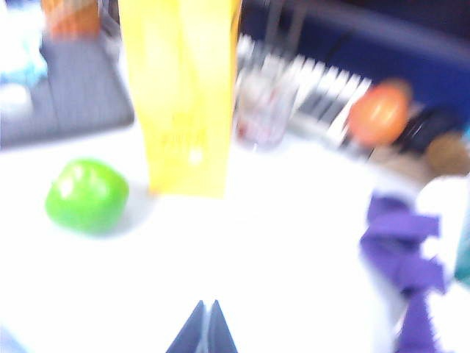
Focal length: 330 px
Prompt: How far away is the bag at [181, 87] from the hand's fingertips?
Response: Around 0.237 m

